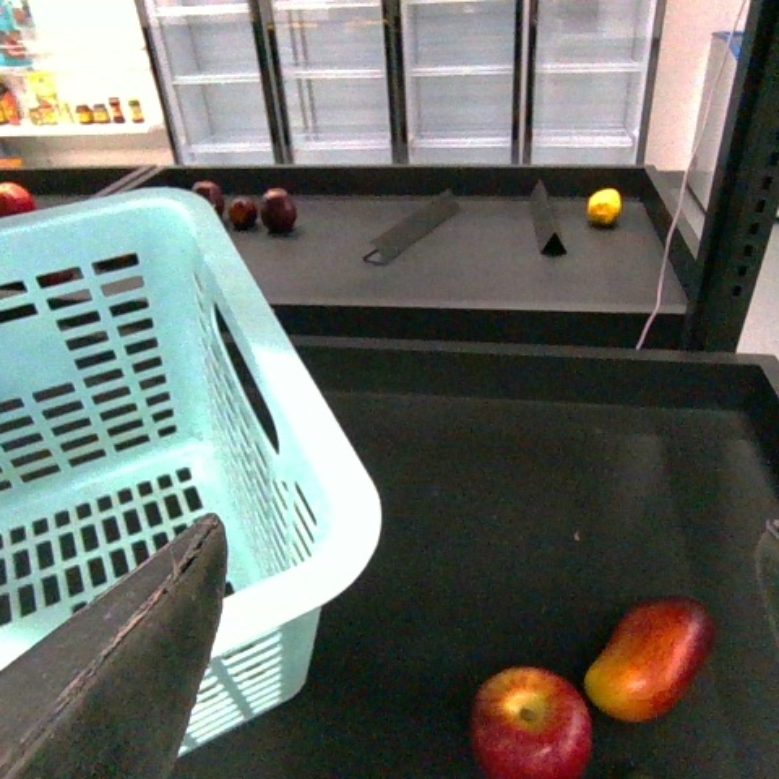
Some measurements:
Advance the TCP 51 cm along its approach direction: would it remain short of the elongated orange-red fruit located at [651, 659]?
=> no
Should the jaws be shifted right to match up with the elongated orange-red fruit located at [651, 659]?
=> yes
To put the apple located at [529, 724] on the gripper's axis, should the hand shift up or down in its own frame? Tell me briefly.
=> It's down.
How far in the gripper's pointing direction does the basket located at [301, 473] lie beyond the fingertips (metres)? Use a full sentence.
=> Only counting the approach direction, the basket located at [301, 473] is forward of the fingertip plane by 0.134 m.
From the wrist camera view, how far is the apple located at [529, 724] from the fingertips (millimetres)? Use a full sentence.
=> Right now, the apple located at [529, 724] is 366 mm from the gripper tips.
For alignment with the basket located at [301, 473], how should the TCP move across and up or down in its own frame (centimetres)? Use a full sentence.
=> It's 6.4 cm left and 8.7 cm down in the gripper's frame.
